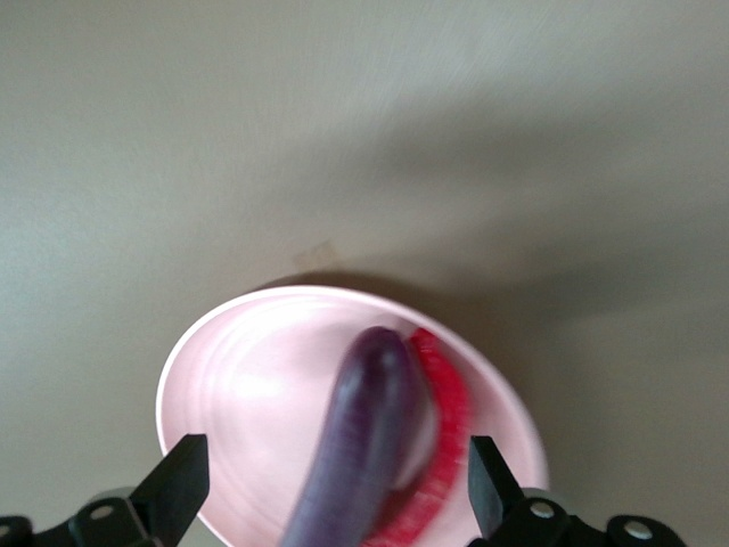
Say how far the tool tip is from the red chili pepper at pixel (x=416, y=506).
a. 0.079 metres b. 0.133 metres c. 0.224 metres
a

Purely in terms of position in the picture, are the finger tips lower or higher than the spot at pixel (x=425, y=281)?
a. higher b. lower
b

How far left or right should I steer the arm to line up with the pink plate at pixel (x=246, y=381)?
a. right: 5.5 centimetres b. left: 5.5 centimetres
b

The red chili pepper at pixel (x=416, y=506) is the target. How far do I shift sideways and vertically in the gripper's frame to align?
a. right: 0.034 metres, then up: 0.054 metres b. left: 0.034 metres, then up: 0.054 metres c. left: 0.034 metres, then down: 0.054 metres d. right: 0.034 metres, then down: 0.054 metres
d

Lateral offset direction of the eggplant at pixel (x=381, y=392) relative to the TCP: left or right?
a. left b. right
b

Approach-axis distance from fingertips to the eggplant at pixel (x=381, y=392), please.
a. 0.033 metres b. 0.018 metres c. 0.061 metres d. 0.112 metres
b

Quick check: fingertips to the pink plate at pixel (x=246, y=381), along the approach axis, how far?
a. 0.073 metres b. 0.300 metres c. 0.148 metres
a

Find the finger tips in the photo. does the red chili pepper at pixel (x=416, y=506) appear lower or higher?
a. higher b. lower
b

